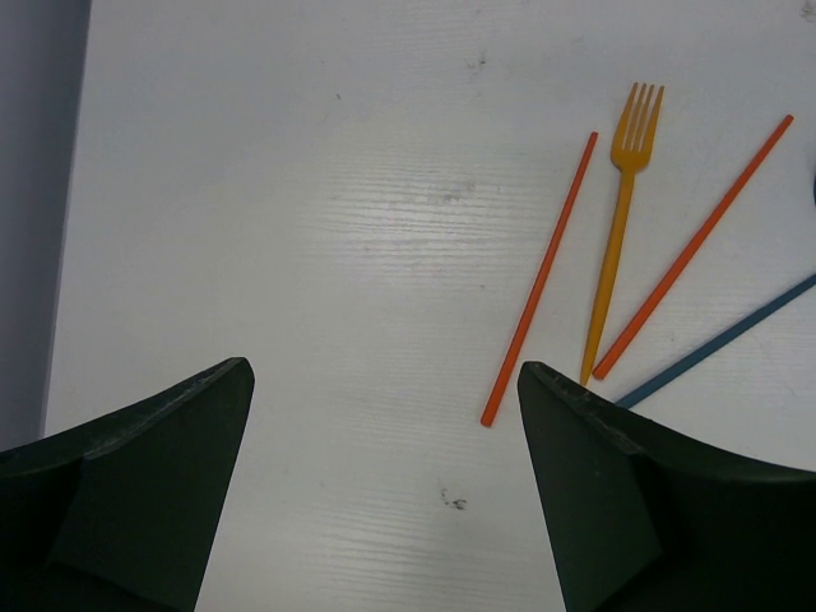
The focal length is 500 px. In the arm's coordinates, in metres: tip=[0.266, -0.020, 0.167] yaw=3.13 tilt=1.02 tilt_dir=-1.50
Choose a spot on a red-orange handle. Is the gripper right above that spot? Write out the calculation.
Red-orange handle: pixel (695, 249)
Spot straight below the gripper: (427, 374)
Offset right in the image ≈ 0.155 m
Offset up in the image ≈ 0.072 m
Image right, in the arm's axes = (cos(yaw), sin(yaw)) = (cos(3.13), sin(3.13)) = (-1.000, 0.012)
Image up, in the arm's axes = (-sin(yaw), cos(yaw)) = (-0.012, -1.000)
Move = offset right × image right + offset up × image up = 0.155 × (-1.000, 0.012) + 0.072 × (-0.012, -1.000) = (-0.156, -0.070) m
Goal = tip + move = (0.266, -0.020) + (-0.156, -0.070) = (0.110, -0.090) m
Distance to move = √((-0.156)² + (-0.070)²) = 0.171 m
Lined up (within 0.02 m)? 0.171 ≥ 0.02, so no
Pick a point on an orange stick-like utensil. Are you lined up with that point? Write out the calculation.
Orange stick-like utensil: pixel (542, 274)
Spot straight below the gripper: (427, 374)
Offset right in the image ≈ 0.068 m
Offset up in the image ≈ 0.059 m
Image right, in the arm's axes = (cos(yaw), sin(yaw)) = (cos(3.13), sin(3.13)) = (-1.000, 0.012)
Image up, in the arm's axes = (-sin(yaw), cos(yaw)) = (-0.012, -1.000)
Move = offset right × image right + offset up × image up = 0.068 × (-1.000, 0.012) + 0.059 × (-0.012, -1.000) = (-0.069, -0.058) m
Goal = tip + move = (0.266, -0.020) + (-0.069, -0.058) = (0.197, -0.078) m
Distance to move = √((-0.069)² + (-0.058)²) = 0.090 m
Lined up (within 0.02 m)? 0.090 ≥ 0.02, so no
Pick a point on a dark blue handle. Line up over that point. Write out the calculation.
Dark blue handle: pixel (721, 344)
Spot straight below the gripper: (427, 374)
Offset right in the image ≈ 0.166 m
Offset up in the image ≈ 0.017 m
Image right, in the arm's axes = (cos(yaw), sin(yaw)) = (cos(3.13), sin(3.13)) = (-1.000, 0.012)
Image up, in the arm's axes = (-sin(yaw), cos(yaw)) = (-0.012, -1.000)
Move = offset right × image right + offset up × image up = 0.166 × (-1.000, 0.012) + 0.017 × (-0.012, -1.000) = (-0.166, -0.015) m
Goal = tip + move = (0.266, -0.020) + (-0.166, -0.015) = (0.100, -0.035) m
Distance to move = √((-0.166)² + (-0.015)²) = 0.167 m
Lined up before moving (within 0.02 m)? 0.167 ≥ 0.02, so no
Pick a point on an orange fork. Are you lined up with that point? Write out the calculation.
Orange fork: pixel (619, 217)
Spot straight below the gripper: (427, 374)
Offset right in the image ≈ 0.113 m
Offset up in the image ≈ 0.092 m
Image right, in the arm's axes = (cos(yaw), sin(yaw)) = (cos(3.13), sin(3.13)) = (-1.000, 0.012)
Image up, in the arm's axes = (-sin(yaw), cos(yaw)) = (-0.012, -1.000)
Move = offset right × image right + offset up × image up = 0.113 × (-1.000, 0.012) + 0.092 × (-0.012, -1.000) = (-0.114, -0.091) m
Goal = tip + move = (0.266, -0.020) + (-0.114, -0.091) = (0.152, -0.111) m
Distance to move = √((-0.114)² + (-0.091)²) = 0.146 m
Lined up (within 0.02 m)? 0.146 ≥ 0.02, so no
